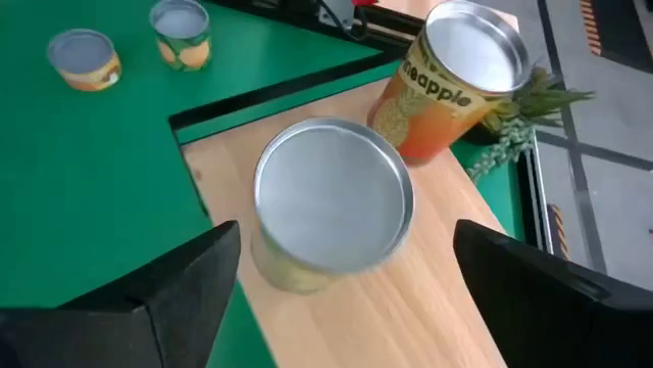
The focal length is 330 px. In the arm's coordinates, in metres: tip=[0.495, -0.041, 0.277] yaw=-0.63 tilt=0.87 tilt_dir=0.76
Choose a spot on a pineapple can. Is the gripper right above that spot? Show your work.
Pineapple can: at (460, 71)
Spot straight below the gripper: (338, 265)
Offset right in the image ≈ 0.067 m
Offset up in the image ≈ 0.107 m
Image right, in the arm's axes = (cos(yaw), sin(yaw)) = (cos(-0.63), sin(-0.63)) = (0.808, -0.589)
Image up, in the arm's axes = (-sin(yaw), cos(yaw)) = (0.589, 0.808)
Move = offset right · image right + offset up · image up = 0.067 · (0.808, -0.589) + 0.107 · (0.589, 0.808) = (0.117, 0.047) m
Goal = tip + move = (0.495, -0.041) + (0.117, 0.047) = (0.612, 0.006) m
Distance to move = √(0.117² + 0.047²) = 0.126 m
Lined up (within 0.02 m)? 0.126 ≥ 0.02, so no
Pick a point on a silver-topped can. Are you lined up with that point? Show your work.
Silver-topped can: at (332, 204)
Spot straight below the gripper: (338, 265)
Offset right in the image ≈ -0.003 m
Offset up in the image ≈ 0.026 m
Image right, in the arm's axes = (cos(yaw), sin(yaw)) = (cos(-0.63), sin(-0.63)) = (0.808, -0.589)
Image up, in the arm's axes = (-sin(yaw), cos(yaw)) = (0.589, 0.808)
Move = offset right · image right + offset up · image up = -0.003 · (0.808, -0.589) + 0.026 · (0.589, 0.808) = (0.013, 0.023) m
Goal = tip + move = (0.495, -0.041) + (0.013, 0.023) = (0.508, -0.018) m
Distance to move = √(0.013² + 0.023²) = 0.026 m
Lined up (within 0.02 m)? 0.026 ≥ 0.02, so no
